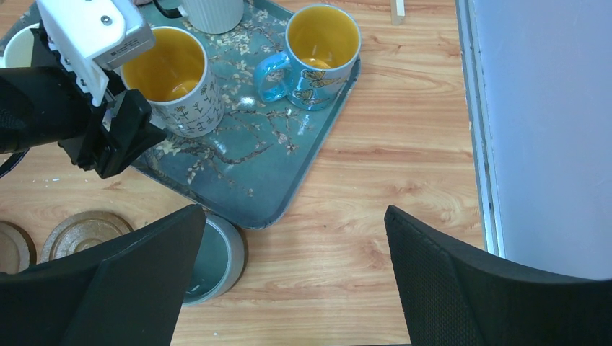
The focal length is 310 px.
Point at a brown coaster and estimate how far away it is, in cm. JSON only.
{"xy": [92, 227], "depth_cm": 38.5}
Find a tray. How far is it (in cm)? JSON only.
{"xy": [237, 169], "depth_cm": 41.8}
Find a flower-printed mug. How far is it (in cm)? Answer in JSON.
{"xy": [169, 72], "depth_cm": 38.0}
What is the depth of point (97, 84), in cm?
21.3
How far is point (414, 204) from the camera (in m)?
0.434
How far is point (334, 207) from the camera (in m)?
0.423
